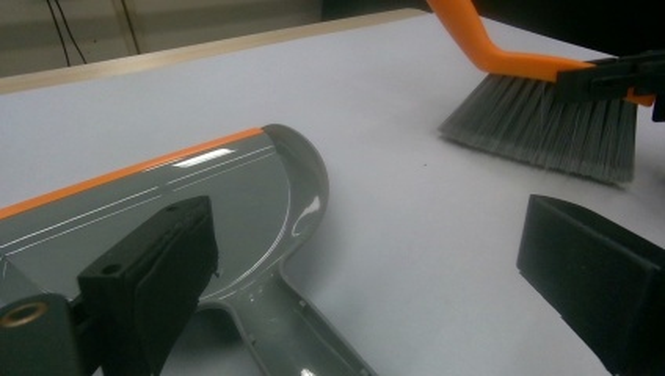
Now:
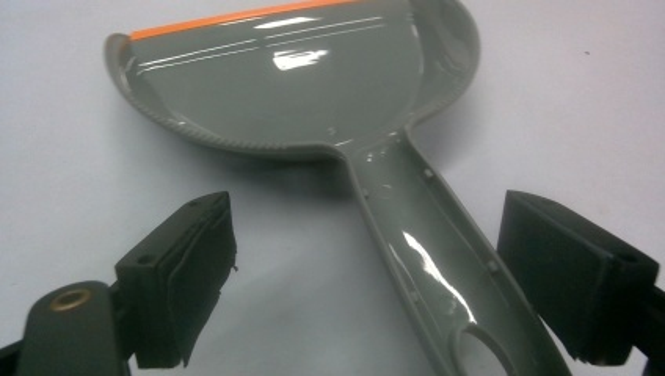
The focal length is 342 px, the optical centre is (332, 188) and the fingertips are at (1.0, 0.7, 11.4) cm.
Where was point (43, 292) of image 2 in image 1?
out of view
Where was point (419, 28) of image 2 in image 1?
[283, 159]
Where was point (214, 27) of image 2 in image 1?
[99, 187]
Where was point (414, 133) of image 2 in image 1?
[286, 270]
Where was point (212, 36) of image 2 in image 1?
[98, 196]
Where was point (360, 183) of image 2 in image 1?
[246, 330]
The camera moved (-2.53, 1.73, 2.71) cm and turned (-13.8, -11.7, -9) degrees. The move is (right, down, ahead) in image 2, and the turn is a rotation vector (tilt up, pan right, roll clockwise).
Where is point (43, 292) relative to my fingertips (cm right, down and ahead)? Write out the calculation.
Same point in image 1: out of view, so can't triangulate
Depth by eye: about 12.3 cm
Right of the camera: about -10.6 cm
Down from the camera: about 3.8 cm
Offset = (right, down, depth) - fingertips = (-10.6, 3.8, 12.3) - (1.0, 0.7, 11.4) = (-11.6, 3.1, 0.9) cm
Between the fingers? no
